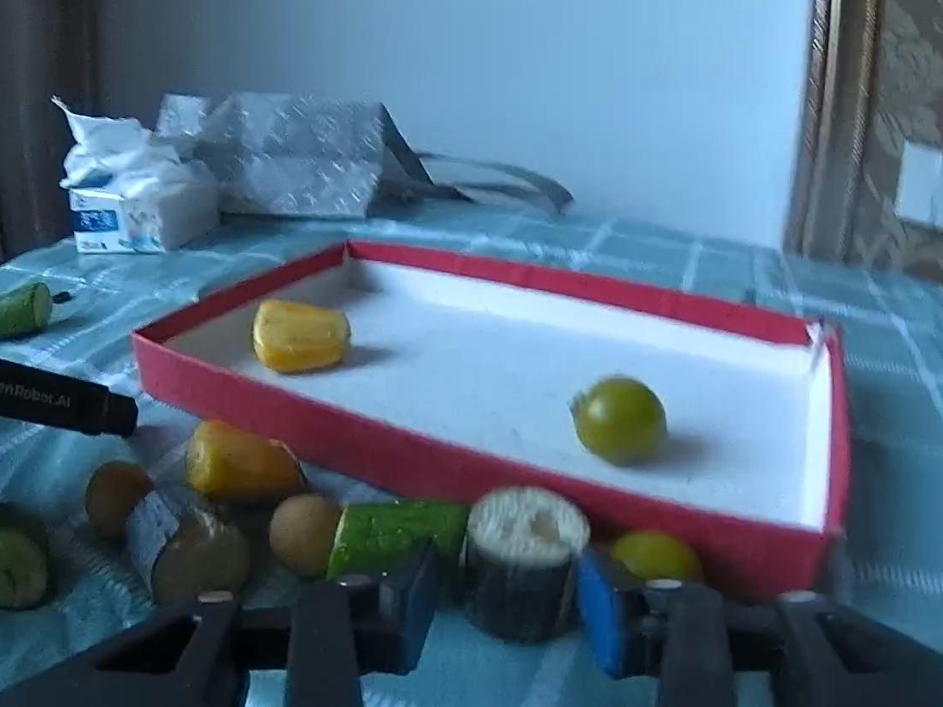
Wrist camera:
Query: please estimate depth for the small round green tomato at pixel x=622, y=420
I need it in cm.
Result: 24.2
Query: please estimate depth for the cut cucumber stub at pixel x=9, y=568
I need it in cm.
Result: 15.4
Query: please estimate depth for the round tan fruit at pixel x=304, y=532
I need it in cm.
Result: 18.5
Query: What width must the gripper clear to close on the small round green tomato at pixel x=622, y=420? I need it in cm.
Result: 3.5
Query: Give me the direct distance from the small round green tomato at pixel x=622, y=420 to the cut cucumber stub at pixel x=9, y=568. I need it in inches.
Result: 9.1
